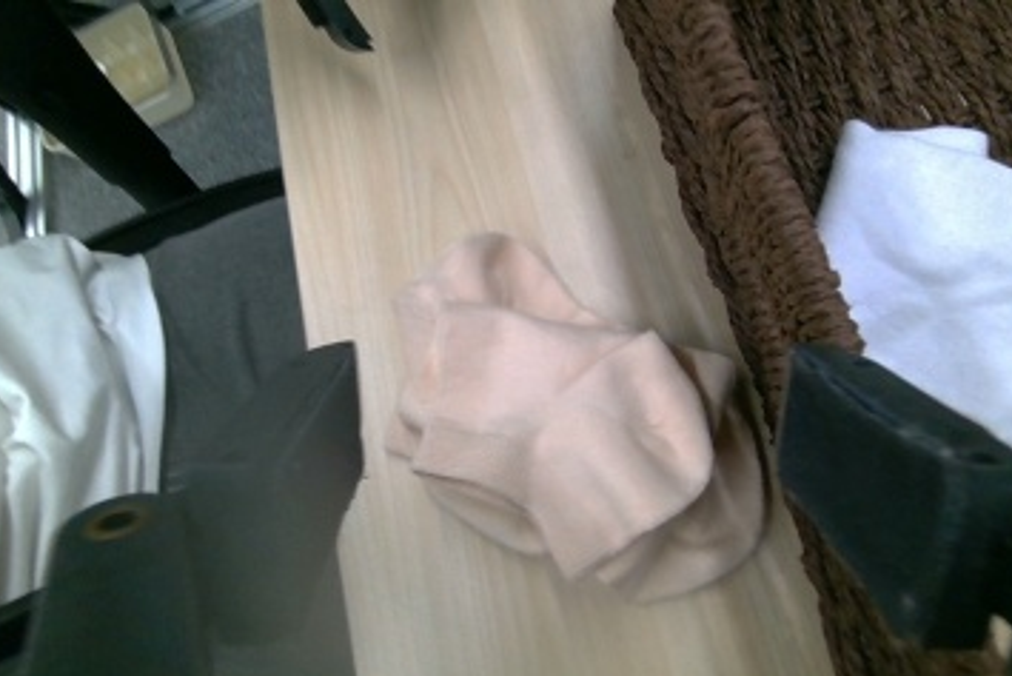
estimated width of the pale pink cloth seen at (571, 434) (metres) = 0.083
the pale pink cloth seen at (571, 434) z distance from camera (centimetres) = 19.0
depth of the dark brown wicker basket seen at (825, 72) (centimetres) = 23.5
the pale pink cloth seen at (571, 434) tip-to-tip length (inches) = 5.8
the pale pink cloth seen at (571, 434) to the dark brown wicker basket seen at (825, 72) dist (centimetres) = 17.2
